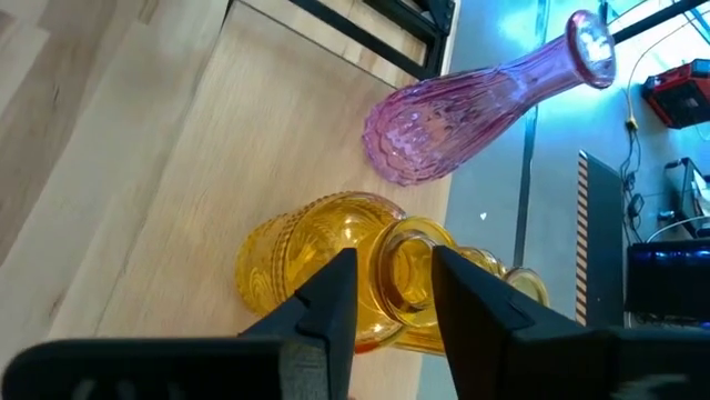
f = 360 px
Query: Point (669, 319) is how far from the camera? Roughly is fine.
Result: 2091 mm.
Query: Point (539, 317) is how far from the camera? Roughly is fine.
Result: 64 mm.
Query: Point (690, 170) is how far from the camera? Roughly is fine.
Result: 2919 mm.
